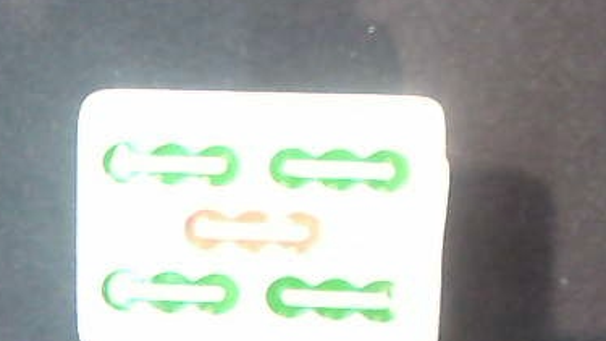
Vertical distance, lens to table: 13.2 centimeters
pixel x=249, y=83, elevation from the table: 0.0 centimeters
